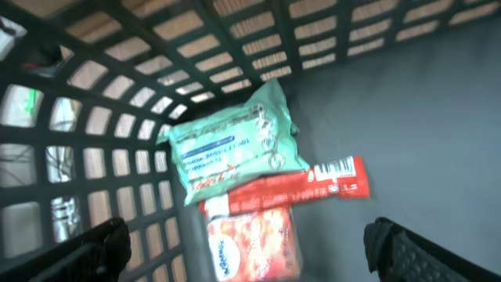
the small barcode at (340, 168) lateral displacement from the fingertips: Right: 7 centimeters.
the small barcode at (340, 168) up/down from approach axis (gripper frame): Down: 4 centimeters.
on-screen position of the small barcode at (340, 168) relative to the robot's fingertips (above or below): Above.
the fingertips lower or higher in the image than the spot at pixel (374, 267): Higher.
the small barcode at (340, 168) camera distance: 21 centimeters.
